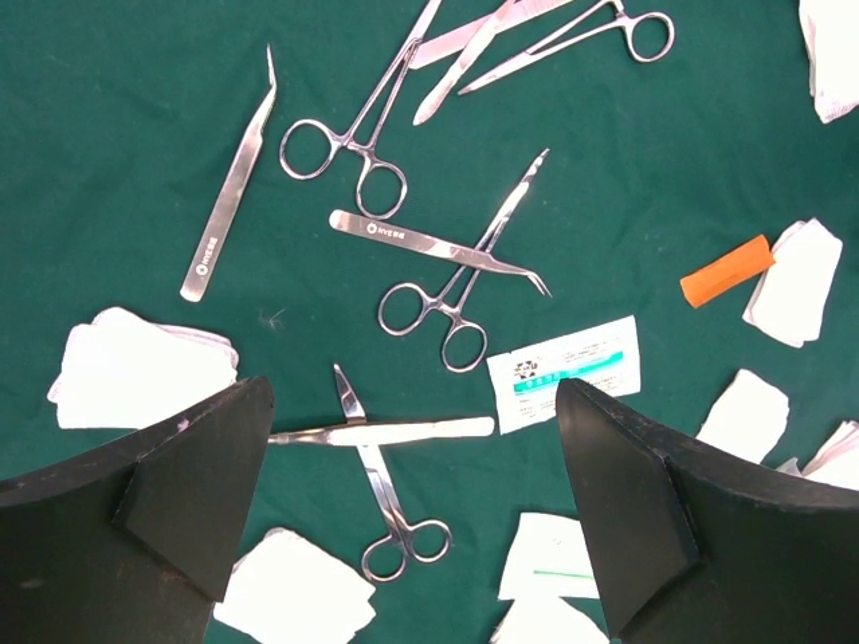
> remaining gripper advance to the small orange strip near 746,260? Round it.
Approximately 15 centimeters.
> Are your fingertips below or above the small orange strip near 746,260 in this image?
The fingertips appear below the small orange strip near 746,260 in the image.
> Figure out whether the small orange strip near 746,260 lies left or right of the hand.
From what I can see, right.
